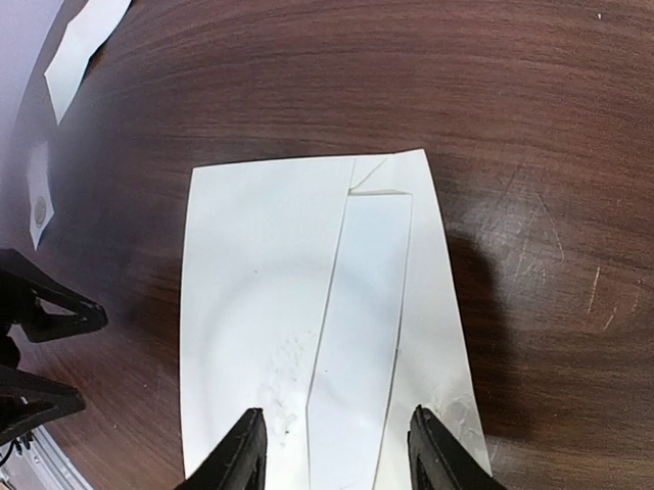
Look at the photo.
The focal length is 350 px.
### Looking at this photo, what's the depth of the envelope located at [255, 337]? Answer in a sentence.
The camera is separated from the envelope located at [255, 337] by 16cm.

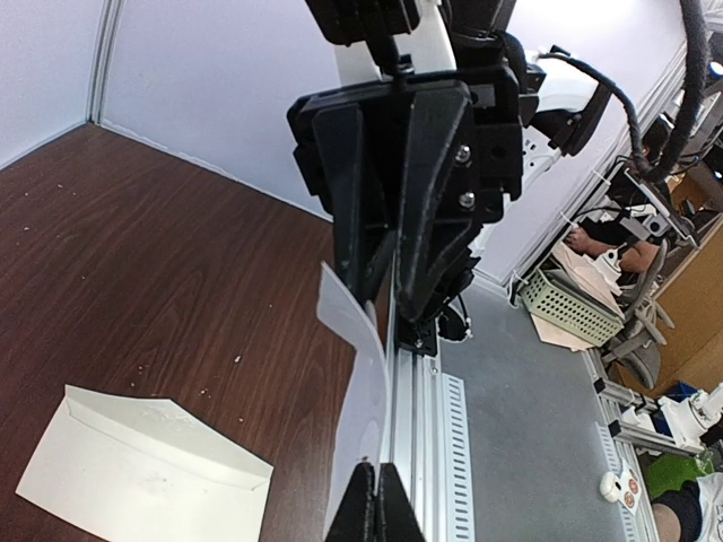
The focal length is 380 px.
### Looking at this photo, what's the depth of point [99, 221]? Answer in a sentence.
The camera is separated from point [99, 221] by 44cm.

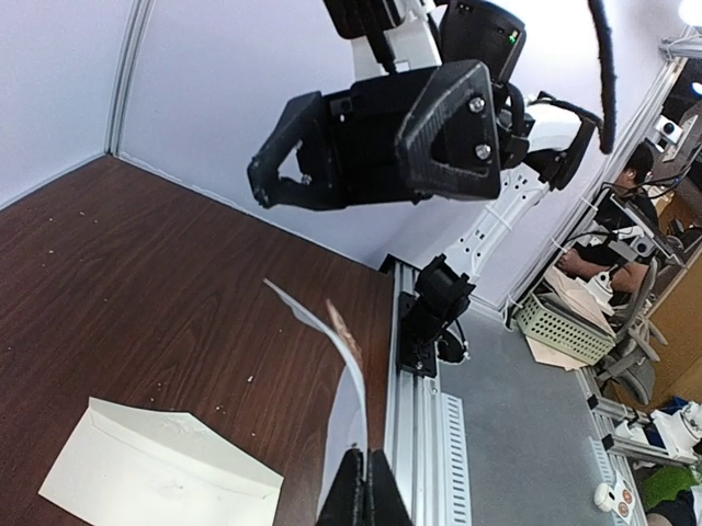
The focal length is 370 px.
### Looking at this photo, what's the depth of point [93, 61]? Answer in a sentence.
The camera is separated from point [93, 61] by 52cm.

